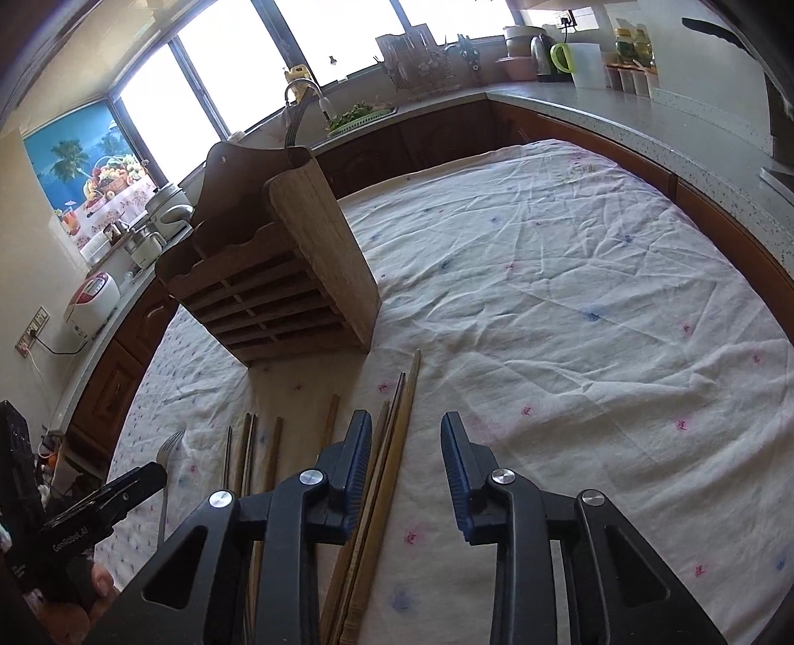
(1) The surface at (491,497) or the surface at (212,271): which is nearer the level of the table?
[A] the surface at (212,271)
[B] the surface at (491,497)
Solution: B
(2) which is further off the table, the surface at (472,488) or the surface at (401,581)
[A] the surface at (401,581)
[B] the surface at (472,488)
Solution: B
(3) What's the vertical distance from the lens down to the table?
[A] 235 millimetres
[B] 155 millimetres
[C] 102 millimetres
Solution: B
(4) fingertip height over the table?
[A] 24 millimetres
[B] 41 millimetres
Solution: B
